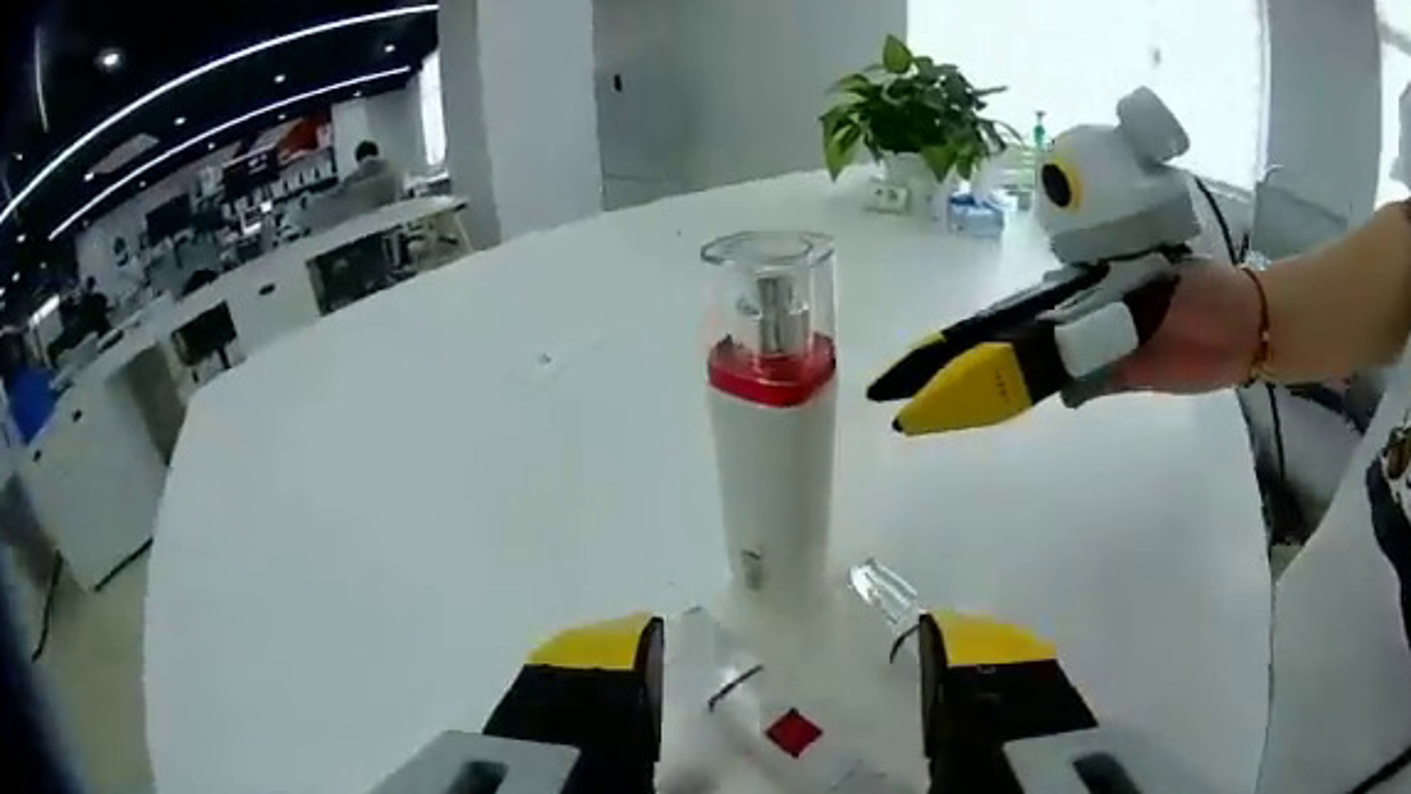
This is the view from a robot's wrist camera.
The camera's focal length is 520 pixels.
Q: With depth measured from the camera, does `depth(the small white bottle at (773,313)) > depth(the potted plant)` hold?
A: no
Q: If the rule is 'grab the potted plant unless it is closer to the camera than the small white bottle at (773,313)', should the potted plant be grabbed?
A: yes
